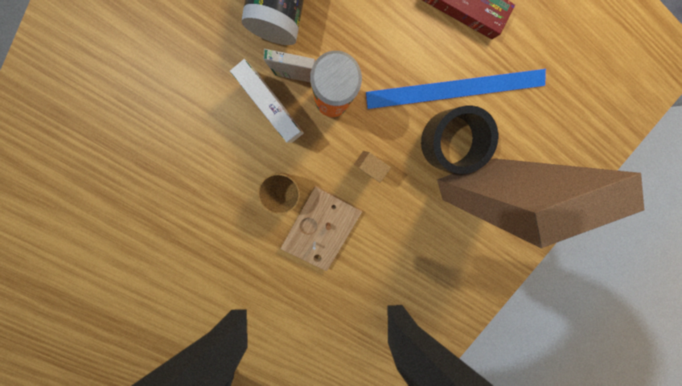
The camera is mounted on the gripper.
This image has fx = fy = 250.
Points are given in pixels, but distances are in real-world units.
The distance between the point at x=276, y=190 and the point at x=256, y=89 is 0.152 m.
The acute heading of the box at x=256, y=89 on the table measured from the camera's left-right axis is 53 deg.
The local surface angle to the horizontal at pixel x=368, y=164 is 1 deg.
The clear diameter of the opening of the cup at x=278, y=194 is 0.055 m.
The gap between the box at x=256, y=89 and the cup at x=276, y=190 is 0.044 m.
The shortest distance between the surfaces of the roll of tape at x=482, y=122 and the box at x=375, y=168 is 0.069 m.
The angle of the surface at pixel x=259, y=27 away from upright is 0 deg.
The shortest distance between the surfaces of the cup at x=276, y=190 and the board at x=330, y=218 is 0.017 m.
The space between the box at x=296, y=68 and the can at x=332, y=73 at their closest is 0.007 m.
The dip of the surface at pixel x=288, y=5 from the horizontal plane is 42 deg.
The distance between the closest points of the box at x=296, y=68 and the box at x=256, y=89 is 0.018 m.
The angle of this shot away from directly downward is 12 deg.
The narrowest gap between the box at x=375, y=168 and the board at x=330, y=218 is 0.057 m.
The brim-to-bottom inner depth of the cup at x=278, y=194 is 0.047 m.
